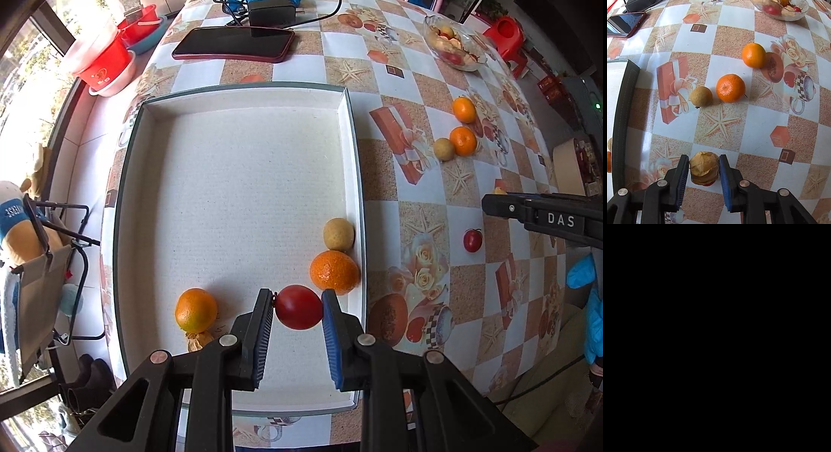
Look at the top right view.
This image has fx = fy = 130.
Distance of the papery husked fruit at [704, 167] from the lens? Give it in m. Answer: 0.101 meters
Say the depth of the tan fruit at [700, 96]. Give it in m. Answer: 0.155 meters
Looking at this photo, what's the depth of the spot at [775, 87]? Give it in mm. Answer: 179 millimeters
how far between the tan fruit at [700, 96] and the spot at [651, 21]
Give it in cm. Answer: 21.4 centimeters
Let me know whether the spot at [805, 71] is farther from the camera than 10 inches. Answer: No
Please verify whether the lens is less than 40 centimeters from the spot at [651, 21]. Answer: Yes
